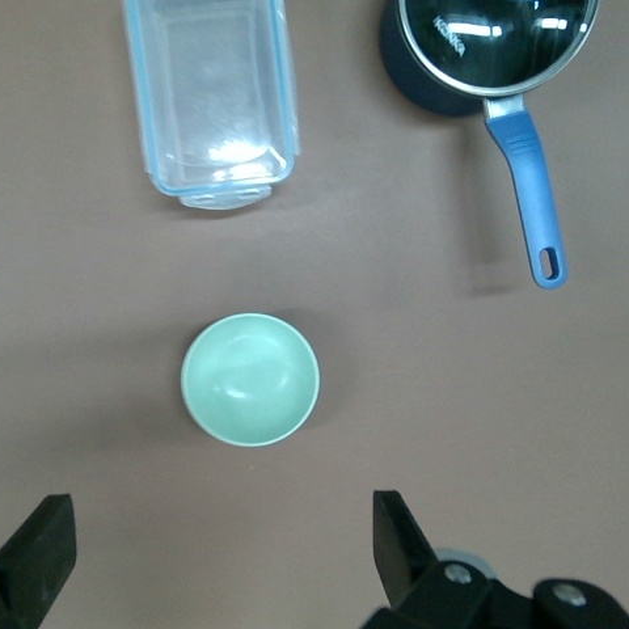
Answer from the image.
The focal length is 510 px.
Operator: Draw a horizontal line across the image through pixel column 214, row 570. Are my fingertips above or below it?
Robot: above
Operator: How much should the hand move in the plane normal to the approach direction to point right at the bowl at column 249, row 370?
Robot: 0.6 centimeters right, 4.2 centimeters down
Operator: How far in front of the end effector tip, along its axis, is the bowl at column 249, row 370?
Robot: 38.0 centimeters
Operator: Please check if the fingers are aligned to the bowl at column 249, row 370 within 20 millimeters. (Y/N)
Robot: N
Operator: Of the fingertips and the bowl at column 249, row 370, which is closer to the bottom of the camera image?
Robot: the fingertips
